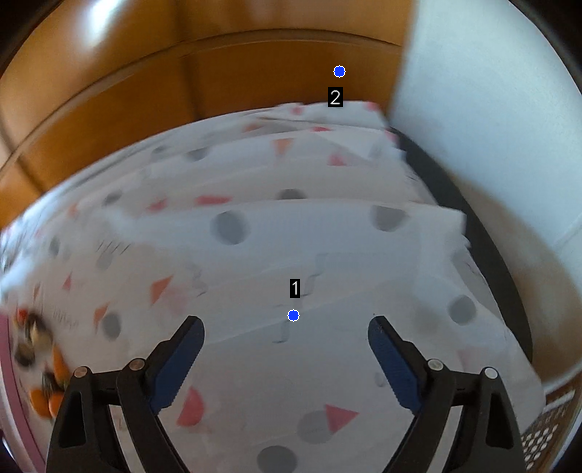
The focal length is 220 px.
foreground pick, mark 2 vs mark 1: mark 1
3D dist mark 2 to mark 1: 39 centimetres
